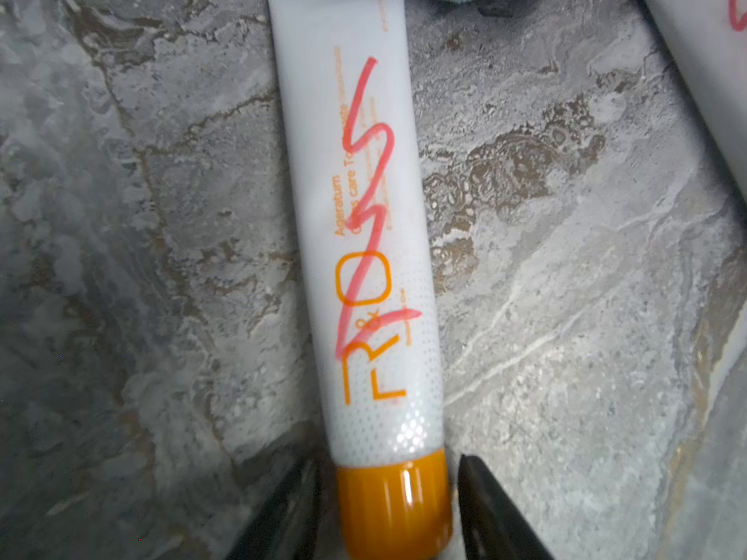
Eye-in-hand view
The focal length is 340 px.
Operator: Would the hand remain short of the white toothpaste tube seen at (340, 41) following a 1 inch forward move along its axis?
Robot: yes
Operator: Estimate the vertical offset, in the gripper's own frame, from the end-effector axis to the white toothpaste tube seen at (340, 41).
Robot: up: 4.1 inches
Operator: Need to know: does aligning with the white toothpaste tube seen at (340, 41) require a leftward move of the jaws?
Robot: yes
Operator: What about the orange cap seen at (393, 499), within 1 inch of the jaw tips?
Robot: yes
